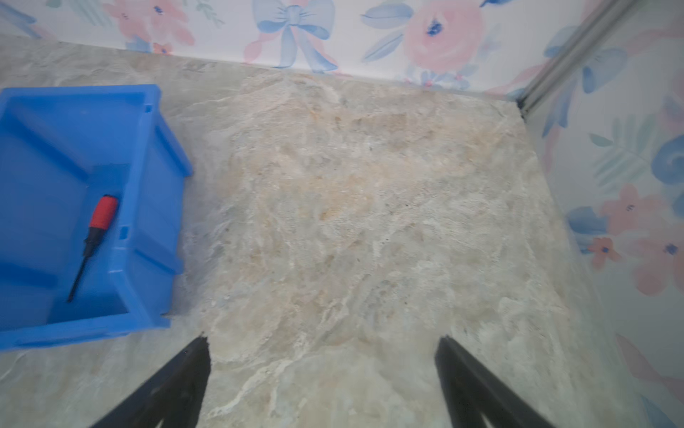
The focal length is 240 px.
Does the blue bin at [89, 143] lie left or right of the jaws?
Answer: left
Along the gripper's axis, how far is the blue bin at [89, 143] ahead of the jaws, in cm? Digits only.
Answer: 26.0
